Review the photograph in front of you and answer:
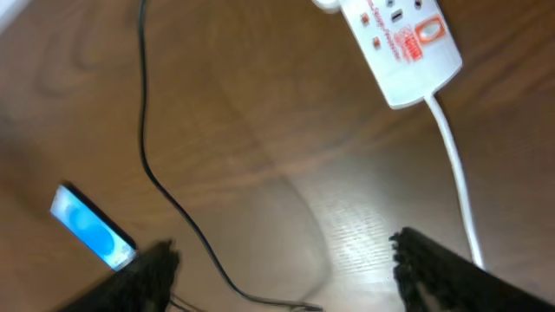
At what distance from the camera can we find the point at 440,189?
0.28m

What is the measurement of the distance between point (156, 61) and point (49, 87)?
196mm

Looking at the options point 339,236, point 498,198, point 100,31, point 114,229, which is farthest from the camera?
point 114,229

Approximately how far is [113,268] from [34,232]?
0.629ft

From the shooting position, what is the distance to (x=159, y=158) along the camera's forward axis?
14.85 inches

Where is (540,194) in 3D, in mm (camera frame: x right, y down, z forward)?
(242, 37, 253)

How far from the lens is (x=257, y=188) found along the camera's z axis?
342mm

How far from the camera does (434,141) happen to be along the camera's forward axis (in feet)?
0.88

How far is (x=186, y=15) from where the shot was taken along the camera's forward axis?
1.016ft

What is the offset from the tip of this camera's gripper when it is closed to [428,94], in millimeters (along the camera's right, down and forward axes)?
(132, -85, 144)

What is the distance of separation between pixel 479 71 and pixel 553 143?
0.09 meters

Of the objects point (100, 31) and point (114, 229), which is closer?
point (100, 31)

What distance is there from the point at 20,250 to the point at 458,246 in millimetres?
744

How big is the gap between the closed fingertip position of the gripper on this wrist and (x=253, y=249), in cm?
29.1

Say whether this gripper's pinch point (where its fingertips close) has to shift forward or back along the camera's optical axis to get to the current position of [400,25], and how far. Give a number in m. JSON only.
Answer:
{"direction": "forward", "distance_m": 0.134}

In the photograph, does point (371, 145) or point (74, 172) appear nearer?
point (371, 145)

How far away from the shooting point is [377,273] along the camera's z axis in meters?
0.33

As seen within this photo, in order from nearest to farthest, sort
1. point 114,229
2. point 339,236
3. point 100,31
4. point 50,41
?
point 339,236 < point 100,31 < point 50,41 < point 114,229

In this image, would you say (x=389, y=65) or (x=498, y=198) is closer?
(x=389, y=65)

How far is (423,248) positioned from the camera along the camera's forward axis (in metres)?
0.08

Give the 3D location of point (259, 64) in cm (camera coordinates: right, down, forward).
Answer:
(-1.6, -9.6, 30.0)

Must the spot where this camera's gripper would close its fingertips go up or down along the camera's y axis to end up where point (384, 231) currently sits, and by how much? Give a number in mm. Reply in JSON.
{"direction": "down", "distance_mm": 51}

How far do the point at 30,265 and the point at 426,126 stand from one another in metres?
0.73

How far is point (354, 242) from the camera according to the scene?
12.72 inches

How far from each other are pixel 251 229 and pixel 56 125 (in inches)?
13.18

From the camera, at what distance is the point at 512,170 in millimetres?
255

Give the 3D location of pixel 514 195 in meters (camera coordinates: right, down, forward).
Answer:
(0.224, 0.039, 0.260)
